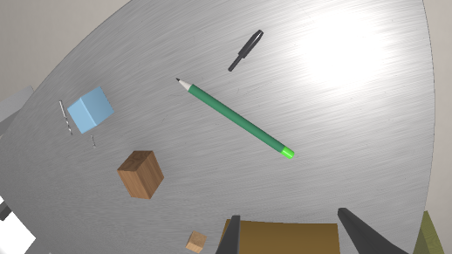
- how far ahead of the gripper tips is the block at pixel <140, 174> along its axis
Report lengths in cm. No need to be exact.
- Estimated 9 centimeters.
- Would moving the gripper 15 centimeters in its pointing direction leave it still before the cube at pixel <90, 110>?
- No.
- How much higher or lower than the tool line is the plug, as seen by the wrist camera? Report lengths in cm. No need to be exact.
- Target offset 12 centimeters up.
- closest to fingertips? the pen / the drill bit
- The pen sits closer.
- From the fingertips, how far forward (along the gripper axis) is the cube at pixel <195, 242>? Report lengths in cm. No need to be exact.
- Still 16 centimeters.
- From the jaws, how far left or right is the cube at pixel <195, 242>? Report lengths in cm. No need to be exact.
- It comes to 11 centimeters to the left.
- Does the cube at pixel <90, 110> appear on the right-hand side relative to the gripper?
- No.
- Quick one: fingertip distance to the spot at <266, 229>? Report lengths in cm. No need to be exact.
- 16 centimeters.
